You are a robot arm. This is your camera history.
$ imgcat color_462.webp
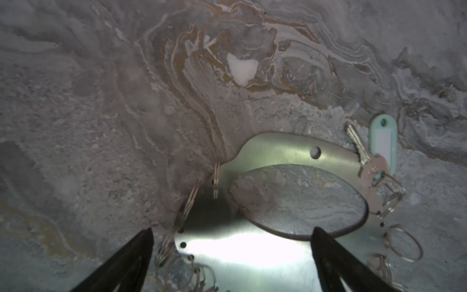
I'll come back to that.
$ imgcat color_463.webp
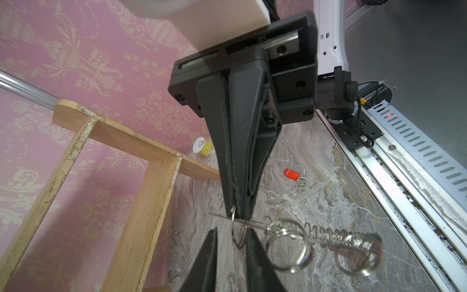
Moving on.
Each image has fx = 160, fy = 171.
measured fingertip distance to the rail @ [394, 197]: 0.385 meters
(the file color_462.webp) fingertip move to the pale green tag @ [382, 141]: 0.121 meters to the right, 0.031 meters up and 0.054 meters forward
